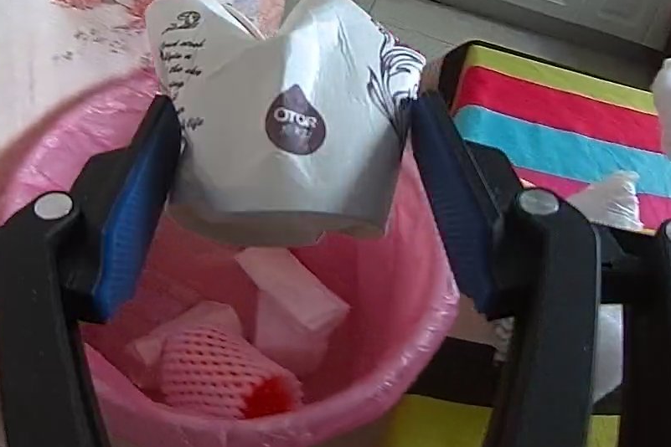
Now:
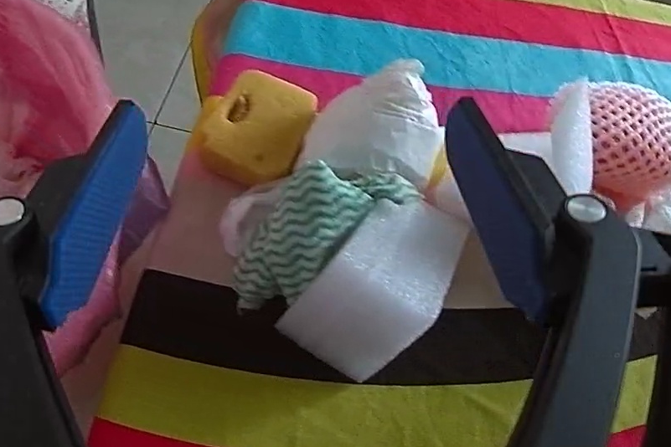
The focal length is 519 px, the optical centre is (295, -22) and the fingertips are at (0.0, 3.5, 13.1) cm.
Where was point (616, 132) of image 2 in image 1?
out of view
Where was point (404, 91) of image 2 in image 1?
[626, 195]
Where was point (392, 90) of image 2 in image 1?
[618, 194]
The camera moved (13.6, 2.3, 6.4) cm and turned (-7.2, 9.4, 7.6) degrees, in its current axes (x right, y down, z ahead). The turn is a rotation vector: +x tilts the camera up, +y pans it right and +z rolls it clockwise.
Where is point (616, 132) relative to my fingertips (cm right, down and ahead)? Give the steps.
In image 1: out of view, so can't triangulate
Depth by eye ≈ 26.3 cm
Right of the camera ≈ 19.7 cm
Down from the camera ≈ 9.4 cm
From the fingertips = (right, down, depth) − fingertips = (19.7, 9.4, 26.3) − (0.0, 3.5, 13.1) = (19.7, 5.9, 13.2) cm
Would closing now pinch that exact spot? no
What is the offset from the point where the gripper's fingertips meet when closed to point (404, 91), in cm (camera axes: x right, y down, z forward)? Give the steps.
In image 1: (626, 195)
Lens distortion: too large to triangulate
Depth by eye ≈ 26.7 cm
Right of the camera ≈ 5.8 cm
Down from the camera ≈ 6.0 cm
From the fingertips = (right, down, depth) − fingertips = (5.8, 6.0, 26.7) − (0.0, 3.5, 13.1) = (5.8, 2.5, 13.6) cm
Would closing now pinch that exact spot? no
